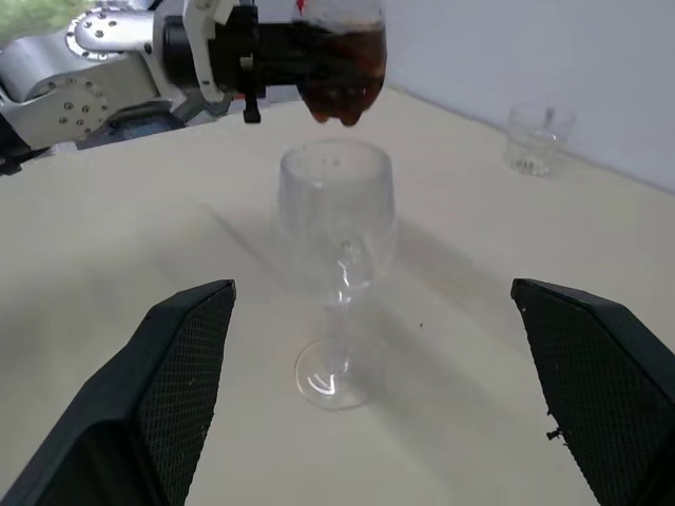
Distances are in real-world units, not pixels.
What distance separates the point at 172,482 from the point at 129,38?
30.3 cm

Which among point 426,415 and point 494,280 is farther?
point 494,280

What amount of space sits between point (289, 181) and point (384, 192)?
0.05 m

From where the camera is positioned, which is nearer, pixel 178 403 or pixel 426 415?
pixel 178 403

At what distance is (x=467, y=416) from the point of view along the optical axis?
297mm

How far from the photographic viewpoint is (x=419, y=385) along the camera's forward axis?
319 millimetres

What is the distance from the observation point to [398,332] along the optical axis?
35.9 cm

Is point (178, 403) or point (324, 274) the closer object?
point (178, 403)

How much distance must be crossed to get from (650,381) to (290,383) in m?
0.28

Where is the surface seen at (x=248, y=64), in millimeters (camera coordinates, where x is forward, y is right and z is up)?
(291, -58, 131)

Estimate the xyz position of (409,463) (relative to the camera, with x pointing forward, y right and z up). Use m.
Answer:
(0.272, 0.052, -0.139)

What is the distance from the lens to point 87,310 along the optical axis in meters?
0.38

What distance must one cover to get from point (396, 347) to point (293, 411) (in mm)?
99

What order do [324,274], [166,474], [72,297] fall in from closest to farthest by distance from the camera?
[166,474] < [324,274] < [72,297]

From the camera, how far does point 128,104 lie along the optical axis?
31.0 cm

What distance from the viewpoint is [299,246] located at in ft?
0.76

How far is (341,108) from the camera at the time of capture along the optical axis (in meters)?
0.33

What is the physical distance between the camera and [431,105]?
2.572 ft

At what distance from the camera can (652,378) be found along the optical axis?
0.06 metres

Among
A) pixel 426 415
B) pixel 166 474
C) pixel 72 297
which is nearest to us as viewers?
pixel 166 474

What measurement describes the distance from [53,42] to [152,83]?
6.5 cm

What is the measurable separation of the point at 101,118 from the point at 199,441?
0.988ft

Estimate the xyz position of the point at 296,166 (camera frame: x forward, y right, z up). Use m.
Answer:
(0.234, -0.019, 0.048)
